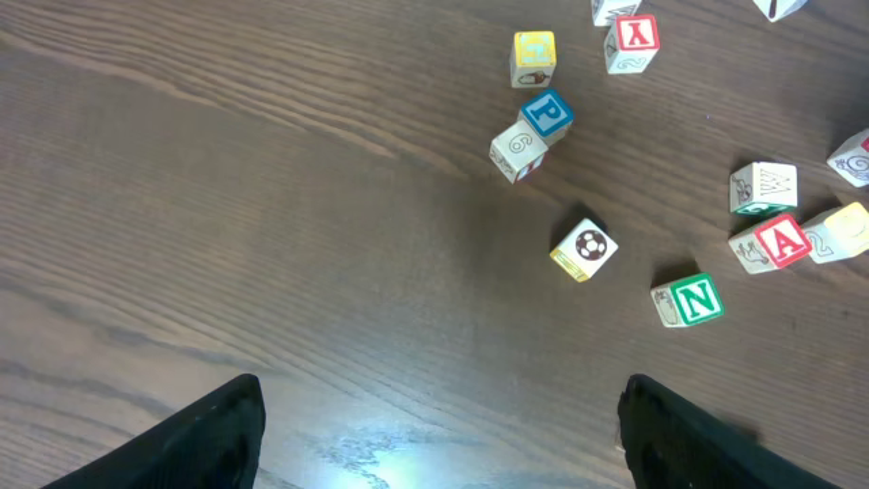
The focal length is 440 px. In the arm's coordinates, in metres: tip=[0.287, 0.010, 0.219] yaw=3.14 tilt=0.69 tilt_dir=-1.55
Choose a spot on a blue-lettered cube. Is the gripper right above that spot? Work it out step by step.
Blue-lettered cube: pixel (547, 114)
Going straight down, the gripper lands at: (440, 364)
Error right in the picture ≈ 0.078 m
Error up in the picture ≈ 0.179 m
Picture right, in the arm's axes = (cos(yaw), sin(yaw)) = (cos(3.14), sin(3.14)) = (-1.000, 0.002)
Picture up, in the arm's axes = (-sin(yaw), cos(yaw)) = (-0.002, -1.000)
Move = error right × picture right + error up × picture up = 0.078 × (-1.000, 0.002) + 0.179 × (-0.002, -1.000) = (-0.078, -0.179) m
Goal = tip + move = (0.287, 0.010) + (-0.078, -0.179) = (0.209, -0.169) m
Distance to move = √((-0.078)² + (-0.179)²) = 0.195 m
Lined up (within 0.02 m)? 0.195 ≥ 0.02, so no
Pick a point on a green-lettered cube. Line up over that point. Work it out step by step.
Green-lettered cube: pixel (689, 304)
Going straight down, the gripper lands at: (440, 364)
Error right in the picture ≈ 0.166 m
Error up in the picture ≈ 0.040 m
Picture right, in the arm's axes = (cos(yaw), sin(yaw)) = (cos(3.14), sin(3.14)) = (-1.000, 0.002)
Picture up, in the arm's axes = (-sin(yaw), cos(yaw)) = (-0.002, -1.000)
Move = error right × picture right + error up × picture up = 0.166 × (-1.000, 0.002) + 0.040 × (-0.002, -1.000) = (-0.166, -0.040) m
Goal = tip + move = (0.287, 0.010) + (-0.166, -0.040) = (0.121, -0.030) m
Distance to move = √((-0.166)² + (-0.040)²) = 0.171 m
Already lined up (within 0.02 m)? 0.171 ≥ 0.02, so no
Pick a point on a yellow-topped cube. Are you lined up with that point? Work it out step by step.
Yellow-topped cube: pixel (532, 56)
Going straight down, the gripper lands at: (440, 364)
Error right in the picture ≈ 0.069 m
Error up in the picture ≈ 0.227 m
Picture right, in the arm's axes = (cos(yaw), sin(yaw)) = (cos(3.14), sin(3.14)) = (-1.000, 0.002)
Picture up, in the arm's axes = (-sin(yaw), cos(yaw)) = (-0.002, -1.000)
Move = error right × picture right + error up × picture up = 0.069 × (-1.000, 0.002) + 0.227 × (-0.002, -1.000) = (-0.069, -0.227) m
Goal = tip + move = (0.287, 0.010) + (-0.069, -0.227) = (0.218, -0.217) m
Distance to move = √((-0.069)² + (-0.227)²) = 0.237 m
Lined up (within 0.02 m)? 0.237 ≥ 0.02, so no
